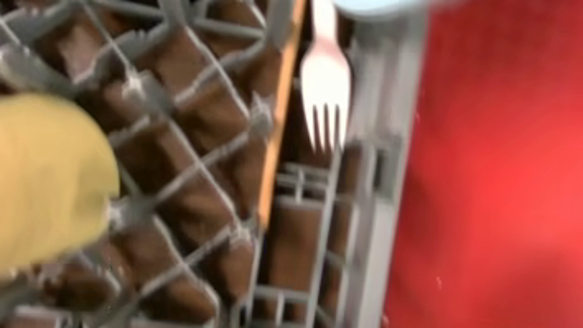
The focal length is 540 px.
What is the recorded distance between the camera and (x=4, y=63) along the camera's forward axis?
0.716 feet

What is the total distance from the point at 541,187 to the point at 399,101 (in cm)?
16.1

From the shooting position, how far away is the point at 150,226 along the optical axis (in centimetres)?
30.6

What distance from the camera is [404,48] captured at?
225 millimetres

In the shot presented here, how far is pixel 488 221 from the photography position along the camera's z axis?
326 mm

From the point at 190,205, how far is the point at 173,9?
105mm

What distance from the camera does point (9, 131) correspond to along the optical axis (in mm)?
218

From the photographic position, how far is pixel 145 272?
1.003 ft

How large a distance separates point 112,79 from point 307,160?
0.381ft

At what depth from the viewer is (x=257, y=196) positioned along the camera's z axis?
12.18 inches

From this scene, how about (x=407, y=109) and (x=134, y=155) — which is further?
(x=134, y=155)

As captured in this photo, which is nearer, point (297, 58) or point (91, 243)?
point (91, 243)

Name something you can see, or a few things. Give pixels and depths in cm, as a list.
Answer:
- white fork [325,78]: 28.1 cm
- chopsticks [289,78]: 29.4 cm

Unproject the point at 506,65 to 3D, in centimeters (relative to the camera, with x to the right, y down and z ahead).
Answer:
(13.6, -6.3, 32.9)

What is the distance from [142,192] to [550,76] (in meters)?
0.261

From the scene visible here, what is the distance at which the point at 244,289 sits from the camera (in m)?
0.309

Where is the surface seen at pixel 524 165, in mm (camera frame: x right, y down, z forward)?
(149, 1, 329)
